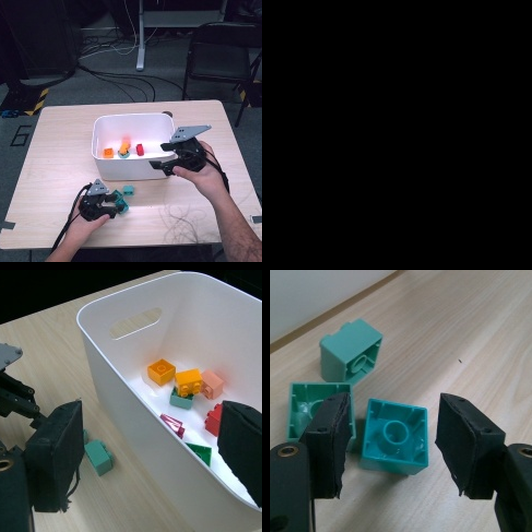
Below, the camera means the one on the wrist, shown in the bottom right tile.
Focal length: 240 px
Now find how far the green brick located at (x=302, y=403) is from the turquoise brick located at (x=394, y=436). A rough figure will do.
They're about 2 inches apart.
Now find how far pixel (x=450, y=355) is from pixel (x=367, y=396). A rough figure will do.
They're about 3 inches apart.
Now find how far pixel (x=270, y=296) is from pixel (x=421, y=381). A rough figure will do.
They're about 4 inches apart.
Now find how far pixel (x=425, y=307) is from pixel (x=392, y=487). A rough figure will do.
They're about 6 inches apart.
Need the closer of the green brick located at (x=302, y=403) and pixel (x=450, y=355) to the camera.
Closer: the green brick located at (x=302, y=403)
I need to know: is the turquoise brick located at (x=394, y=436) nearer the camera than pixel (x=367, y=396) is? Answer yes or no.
Yes.
